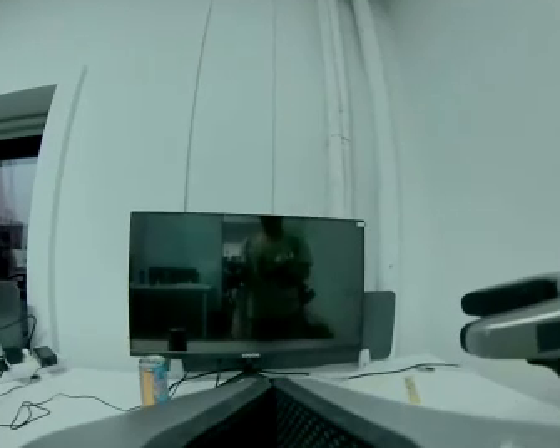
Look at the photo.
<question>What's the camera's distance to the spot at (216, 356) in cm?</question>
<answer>55.5 cm</answer>
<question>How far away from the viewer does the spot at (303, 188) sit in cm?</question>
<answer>91.3 cm</answer>
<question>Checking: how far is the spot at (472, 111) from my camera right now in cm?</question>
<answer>74.0 cm</answer>
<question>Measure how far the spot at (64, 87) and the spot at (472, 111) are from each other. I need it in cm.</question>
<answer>148.9 cm</answer>
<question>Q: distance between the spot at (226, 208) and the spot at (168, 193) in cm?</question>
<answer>20.5 cm</answer>
